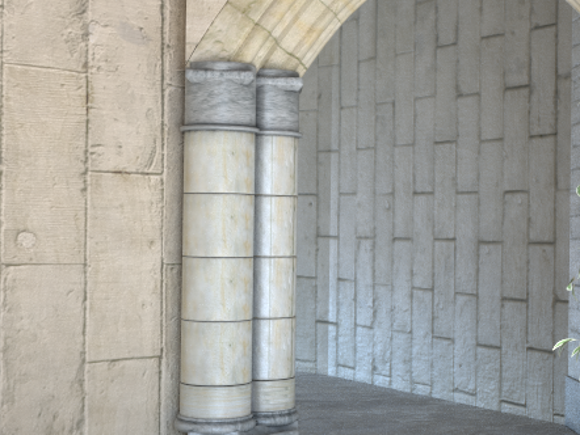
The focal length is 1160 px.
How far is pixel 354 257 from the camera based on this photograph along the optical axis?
8919 mm

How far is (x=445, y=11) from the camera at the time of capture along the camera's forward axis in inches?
314

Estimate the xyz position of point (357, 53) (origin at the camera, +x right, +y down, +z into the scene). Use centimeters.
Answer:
(52, -127, 893)

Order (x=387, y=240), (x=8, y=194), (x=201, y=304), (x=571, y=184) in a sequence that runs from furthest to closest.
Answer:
(x=387, y=240) → (x=571, y=184) → (x=201, y=304) → (x=8, y=194)

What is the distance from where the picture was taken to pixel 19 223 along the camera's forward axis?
158 inches

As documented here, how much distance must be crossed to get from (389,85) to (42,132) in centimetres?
481

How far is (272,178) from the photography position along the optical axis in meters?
4.40

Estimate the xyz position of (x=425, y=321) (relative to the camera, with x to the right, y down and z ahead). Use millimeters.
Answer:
(954, 733, 8114)

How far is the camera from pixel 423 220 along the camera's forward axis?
8157 millimetres

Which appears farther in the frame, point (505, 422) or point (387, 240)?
point (387, 240)

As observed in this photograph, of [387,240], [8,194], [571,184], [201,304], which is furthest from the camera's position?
[387,240]

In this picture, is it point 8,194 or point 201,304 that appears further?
point 201,304

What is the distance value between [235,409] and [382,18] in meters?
4.99

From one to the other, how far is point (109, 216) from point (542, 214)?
3586 millimetres

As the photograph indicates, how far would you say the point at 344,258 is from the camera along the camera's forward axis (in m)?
9.05

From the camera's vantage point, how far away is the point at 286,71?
4434mm

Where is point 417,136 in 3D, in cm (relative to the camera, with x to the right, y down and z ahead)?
(91, -57, 823)

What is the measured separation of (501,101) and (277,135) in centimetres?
337

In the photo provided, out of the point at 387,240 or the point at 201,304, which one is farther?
the point at 387,240

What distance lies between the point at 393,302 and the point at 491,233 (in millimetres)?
1227

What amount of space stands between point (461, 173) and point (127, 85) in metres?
3.91

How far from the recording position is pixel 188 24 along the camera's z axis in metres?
4.30

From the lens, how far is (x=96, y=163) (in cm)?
421
